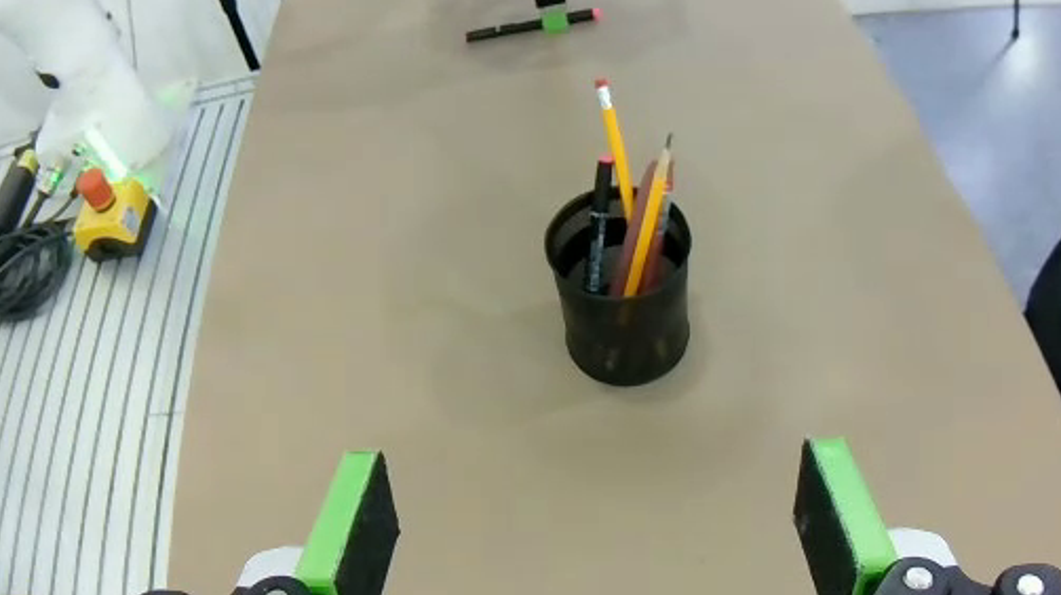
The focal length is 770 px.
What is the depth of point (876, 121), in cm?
60.9
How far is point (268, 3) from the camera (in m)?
2.192
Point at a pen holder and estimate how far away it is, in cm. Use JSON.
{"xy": [627, 342], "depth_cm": 44.5}
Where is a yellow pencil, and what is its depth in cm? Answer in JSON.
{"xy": [627, 190], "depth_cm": 44.1}
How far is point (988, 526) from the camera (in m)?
0.390
